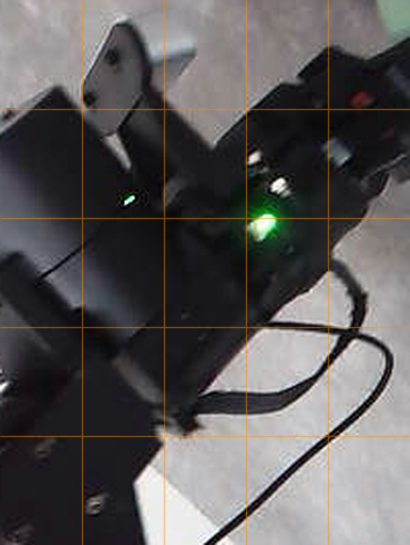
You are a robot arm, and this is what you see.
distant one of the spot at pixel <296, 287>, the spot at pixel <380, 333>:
The spot at pixel <380, 333>.
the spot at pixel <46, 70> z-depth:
70.9 cm.
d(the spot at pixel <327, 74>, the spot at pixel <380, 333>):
29.7 cm.
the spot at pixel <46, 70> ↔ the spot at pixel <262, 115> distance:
42.8 cm.
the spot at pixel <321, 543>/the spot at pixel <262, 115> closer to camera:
The spot at pixel <262, 115>.
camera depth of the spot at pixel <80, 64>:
67.5 cm.
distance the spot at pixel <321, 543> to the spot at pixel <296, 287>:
51.9 cm.
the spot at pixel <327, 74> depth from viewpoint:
33.1 cm.
